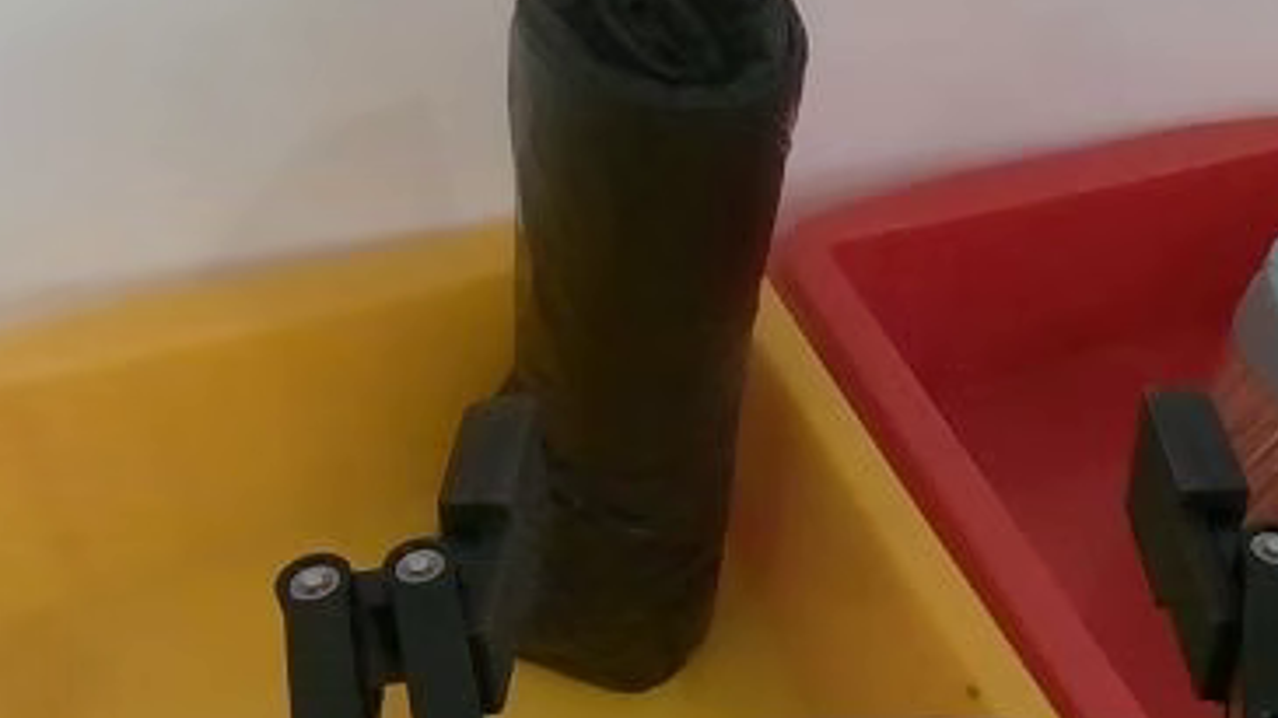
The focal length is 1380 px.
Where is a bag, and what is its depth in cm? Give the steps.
Pixel: (646, 309)
Edge pixels: (515, 295), (750, 330)
Size in the image = sqrt((750 - 515)^2 + (330 - 295)^2) = 238 px
Actual size: about 4.1 cm
Depth = focal length * actual size / size in the image = 1380 * 4.1 / 238 = 23.8 cm
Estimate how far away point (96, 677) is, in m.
0.289
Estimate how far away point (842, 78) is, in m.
0.319
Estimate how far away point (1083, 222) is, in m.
0.362
